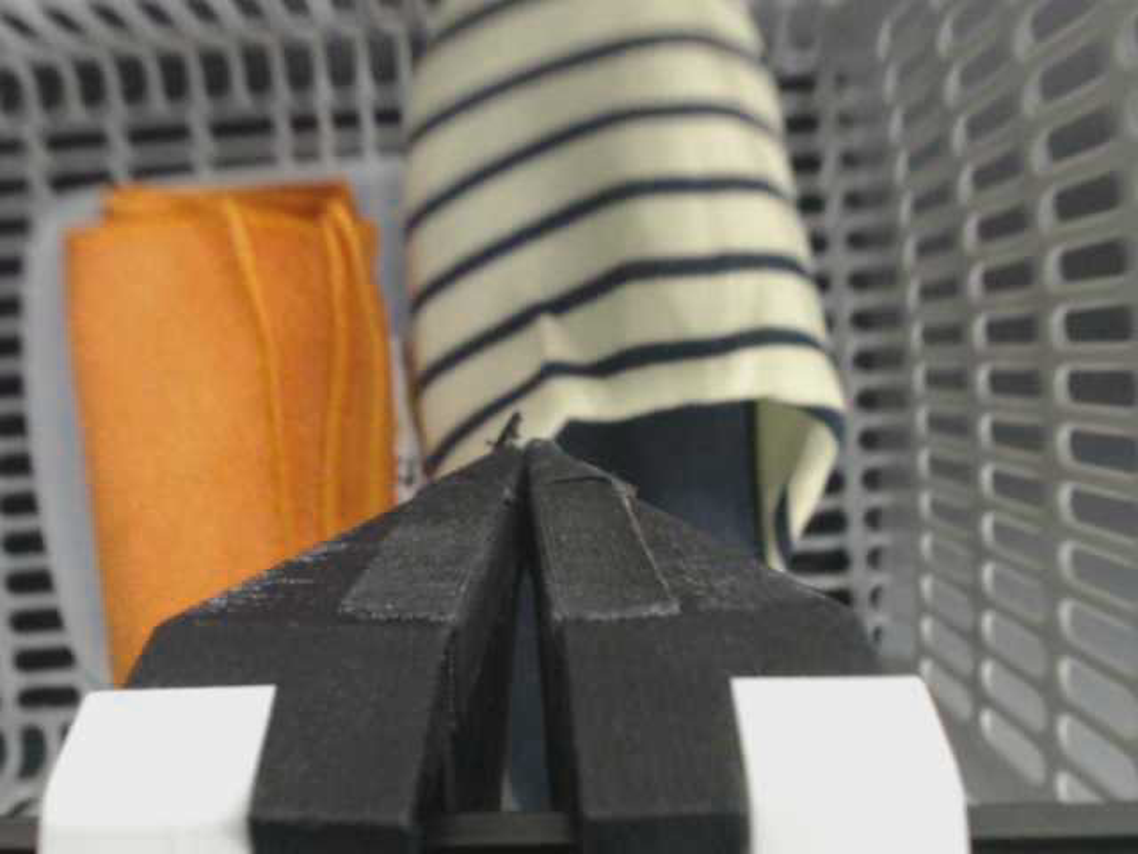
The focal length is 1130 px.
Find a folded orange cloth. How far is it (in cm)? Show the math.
Pixel: (214, 390)
Edge pixels: (84, 440), (392, 398)
Apparent size = sqrt((392 - 84)^2 + (440 - 398)^2) = 311 px
Actual size ≈ 8.2 cm
Depth = focal length * actual size / apparent size = 1130 * 8.2 / 311 = 29.8 cm
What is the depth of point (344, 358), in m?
0.302
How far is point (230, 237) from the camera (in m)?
0.298
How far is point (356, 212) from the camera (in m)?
0.313
